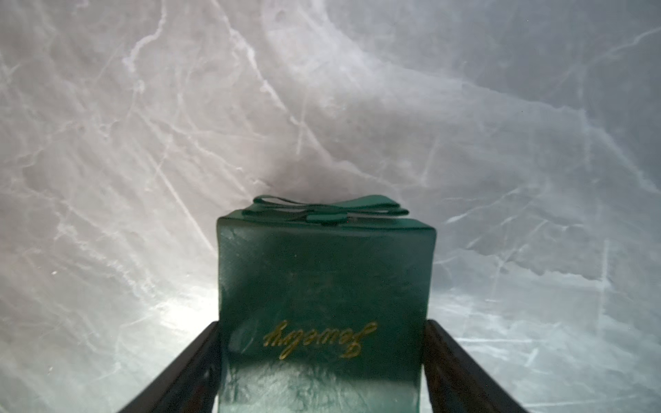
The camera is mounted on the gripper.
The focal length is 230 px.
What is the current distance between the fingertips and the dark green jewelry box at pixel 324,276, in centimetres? Around 2.5 centimetres, I'd say.
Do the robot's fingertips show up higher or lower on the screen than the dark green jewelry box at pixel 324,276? The robot's fingertips are lower in the shot.
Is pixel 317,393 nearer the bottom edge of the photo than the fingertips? Yes.
